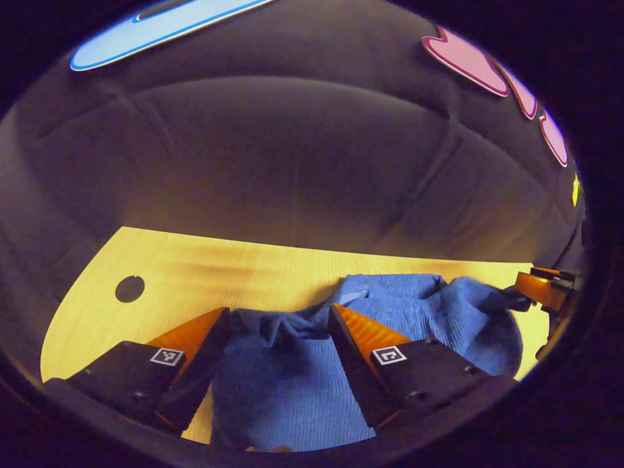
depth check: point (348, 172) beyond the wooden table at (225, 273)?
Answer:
no
